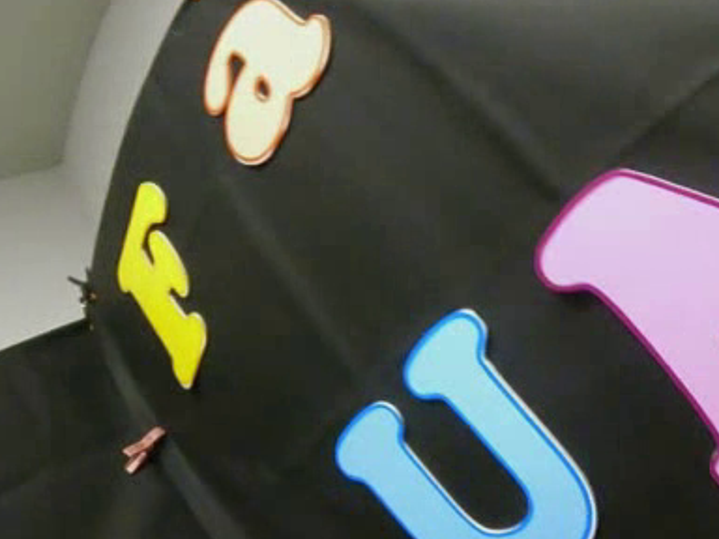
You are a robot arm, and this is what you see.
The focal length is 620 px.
Between the spot at 175,17 and the spot at 650,219, the nearer to the camera turns out to be the spot at 650,219.
Comparing the spot at 362,15 with the spot at 504,70, the nearer to the camera is the spot at 504,70.
The distance between the lens and the spot at 298,158 is 0.651m.
Between the spot at 309,339 and the spot at 124,412, the more distant from the lens is the spot at 124,412.
